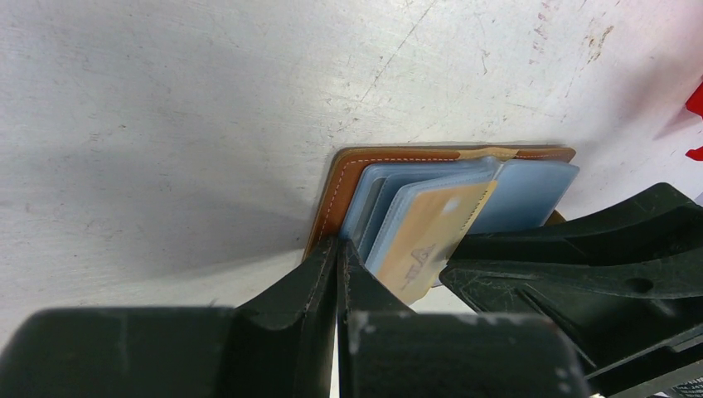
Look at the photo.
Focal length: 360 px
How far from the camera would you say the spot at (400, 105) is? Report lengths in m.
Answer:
The spot at (400, 105) is at a depth of 0.123 m.
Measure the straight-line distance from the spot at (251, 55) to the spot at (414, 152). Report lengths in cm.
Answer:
Going straight from the spot at (251, 55) to the spot at (414, 152) covers 7.4 cm.
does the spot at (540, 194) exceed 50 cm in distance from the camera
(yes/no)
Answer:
No
